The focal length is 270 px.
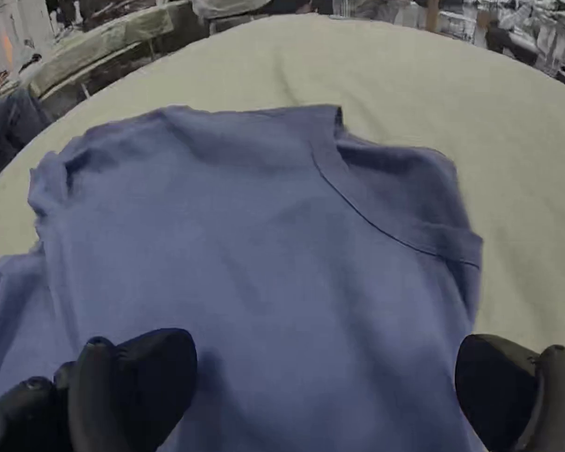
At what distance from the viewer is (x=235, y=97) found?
27.8cm

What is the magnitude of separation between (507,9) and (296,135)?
3.938m

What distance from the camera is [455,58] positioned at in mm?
370

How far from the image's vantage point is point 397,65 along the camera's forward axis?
0.322 metres

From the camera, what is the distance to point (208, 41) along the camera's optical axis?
522 millimetres

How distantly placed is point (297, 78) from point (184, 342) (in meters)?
0.314

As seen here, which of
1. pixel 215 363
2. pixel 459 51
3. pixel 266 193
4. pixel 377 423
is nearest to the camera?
pixel 377 423

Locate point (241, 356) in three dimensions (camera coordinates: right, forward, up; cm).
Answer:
(-2.0, 11.4, -6.0)

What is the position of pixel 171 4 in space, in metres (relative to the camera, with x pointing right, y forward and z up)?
(-0.669, 1.048, 1.177)

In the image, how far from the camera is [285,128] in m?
0.219

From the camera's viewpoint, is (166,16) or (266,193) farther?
(166,16)

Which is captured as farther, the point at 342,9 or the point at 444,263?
the point at 342,9

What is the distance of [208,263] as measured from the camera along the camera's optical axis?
0.148 m

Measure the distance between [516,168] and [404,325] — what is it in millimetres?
186

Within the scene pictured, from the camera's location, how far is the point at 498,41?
5.892ft

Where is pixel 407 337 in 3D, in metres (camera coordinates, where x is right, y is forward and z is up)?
(0.057, 0.108, -0.054)

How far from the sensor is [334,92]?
0.265 m

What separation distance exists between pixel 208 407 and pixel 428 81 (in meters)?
0.401

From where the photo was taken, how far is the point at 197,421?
0.316ft

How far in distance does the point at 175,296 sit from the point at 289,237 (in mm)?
72

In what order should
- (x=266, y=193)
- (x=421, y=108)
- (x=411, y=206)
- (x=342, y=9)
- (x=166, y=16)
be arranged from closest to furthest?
(x=411, y=206) < (x=266, y=193) < (x=421, y=108) < (x=166, y=16) < (x=342, y=9)

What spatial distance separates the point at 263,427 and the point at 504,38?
363.2 cm
